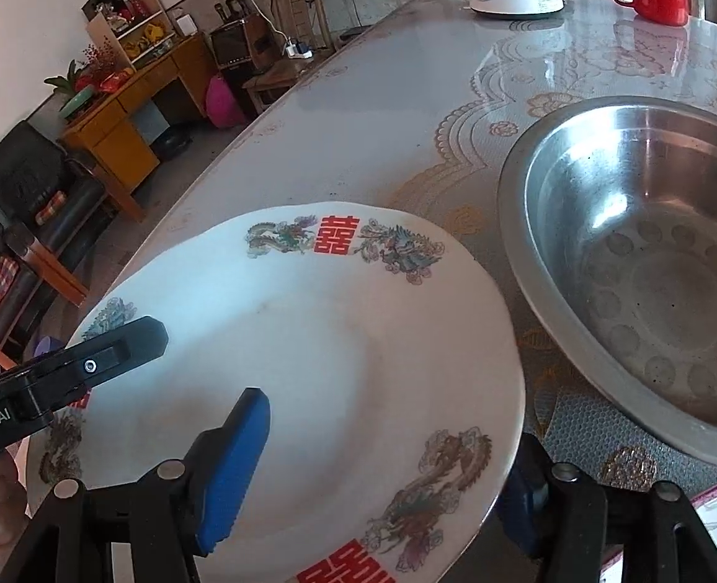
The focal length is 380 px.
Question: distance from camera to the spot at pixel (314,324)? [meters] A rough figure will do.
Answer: 0.16 meters.

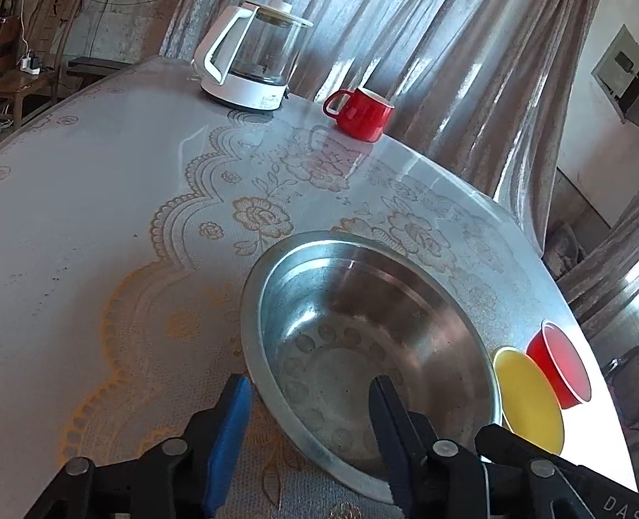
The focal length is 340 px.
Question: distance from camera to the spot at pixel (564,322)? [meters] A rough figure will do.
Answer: 0.51 meters.

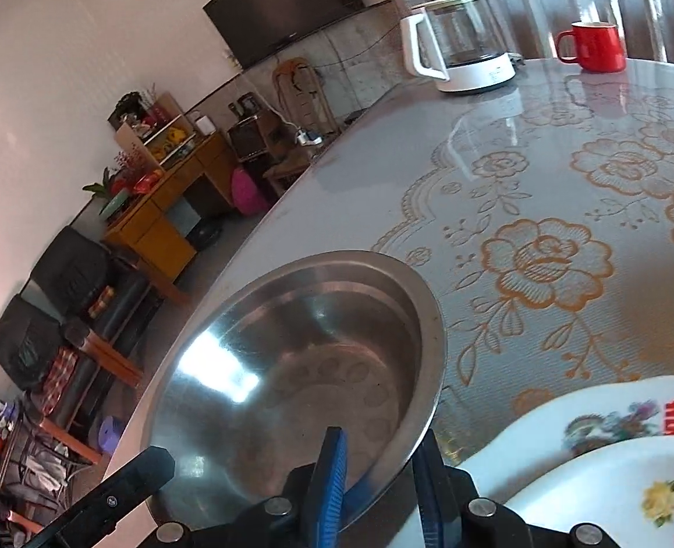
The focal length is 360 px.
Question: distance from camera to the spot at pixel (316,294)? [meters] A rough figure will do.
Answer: 0.21 meters.

